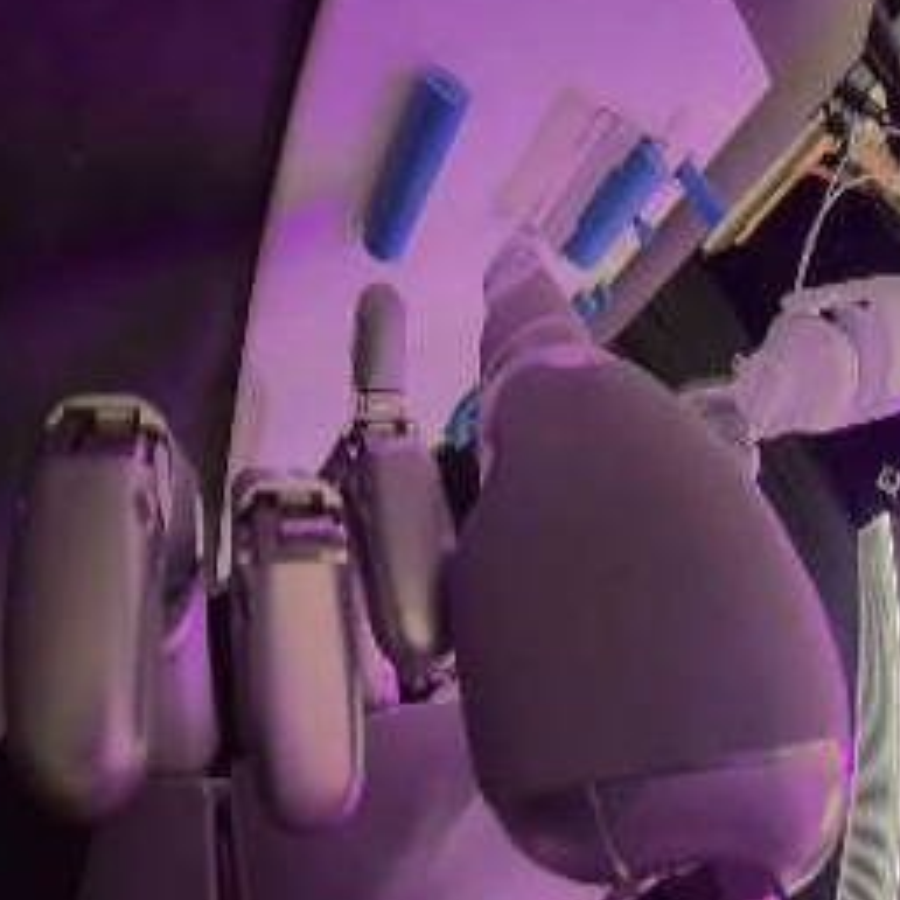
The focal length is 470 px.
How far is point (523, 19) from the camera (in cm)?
12.0
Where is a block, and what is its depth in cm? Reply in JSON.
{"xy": [414, 162], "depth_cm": 11.7}
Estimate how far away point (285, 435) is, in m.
0.216
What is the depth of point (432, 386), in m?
0.316
